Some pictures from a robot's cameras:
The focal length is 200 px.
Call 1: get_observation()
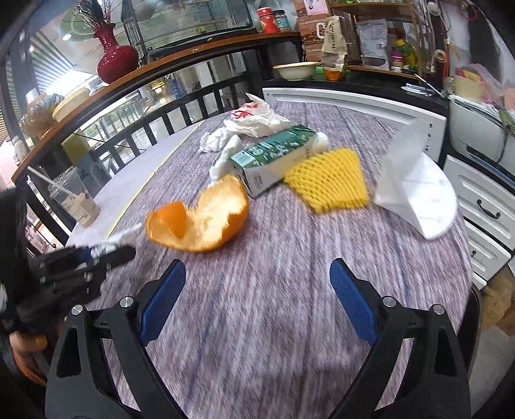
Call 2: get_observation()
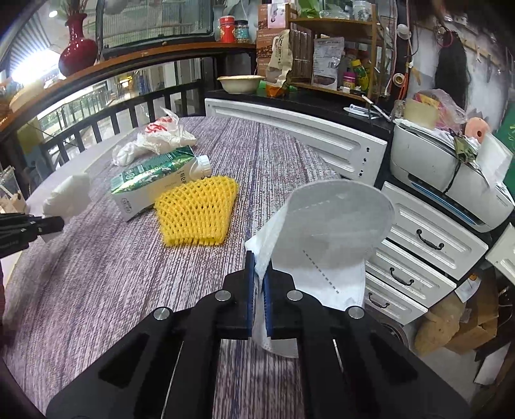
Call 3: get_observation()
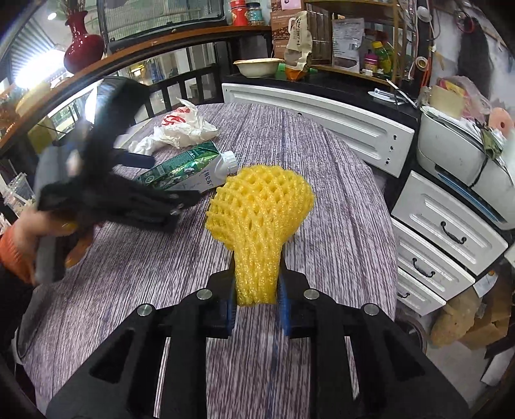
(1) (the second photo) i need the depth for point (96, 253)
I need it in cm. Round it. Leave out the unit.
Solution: 17
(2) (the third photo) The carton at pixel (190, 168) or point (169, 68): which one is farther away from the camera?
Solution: point (169, 68)
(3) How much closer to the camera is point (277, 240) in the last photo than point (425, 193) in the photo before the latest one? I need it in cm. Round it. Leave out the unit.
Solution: 27
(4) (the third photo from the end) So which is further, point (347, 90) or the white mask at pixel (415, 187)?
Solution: point (347, 90)
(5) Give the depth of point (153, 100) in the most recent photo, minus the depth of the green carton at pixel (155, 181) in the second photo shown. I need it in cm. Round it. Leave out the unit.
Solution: 87
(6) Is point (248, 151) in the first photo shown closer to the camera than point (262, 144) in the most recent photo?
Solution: yep
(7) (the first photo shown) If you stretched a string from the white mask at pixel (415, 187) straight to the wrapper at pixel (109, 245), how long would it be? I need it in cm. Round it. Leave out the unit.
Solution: 35
